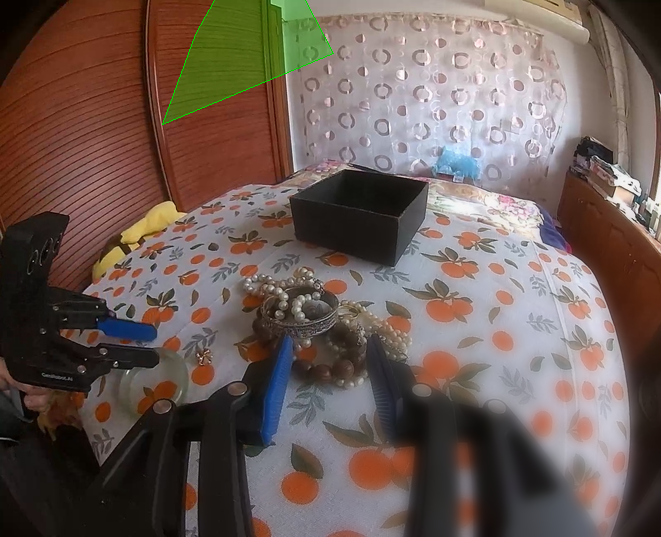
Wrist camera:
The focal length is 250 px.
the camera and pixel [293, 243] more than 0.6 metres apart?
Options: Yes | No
No
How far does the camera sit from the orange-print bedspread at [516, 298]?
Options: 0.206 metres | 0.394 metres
0.206 metres
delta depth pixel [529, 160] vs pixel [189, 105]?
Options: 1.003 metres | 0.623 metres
0.623 metres
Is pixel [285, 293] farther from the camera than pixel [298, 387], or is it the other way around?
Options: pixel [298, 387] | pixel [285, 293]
pixel [285, 293]
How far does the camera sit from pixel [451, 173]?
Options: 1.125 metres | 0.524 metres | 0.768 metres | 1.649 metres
1.649 metres
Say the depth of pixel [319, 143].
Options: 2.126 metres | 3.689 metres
2.126 metres
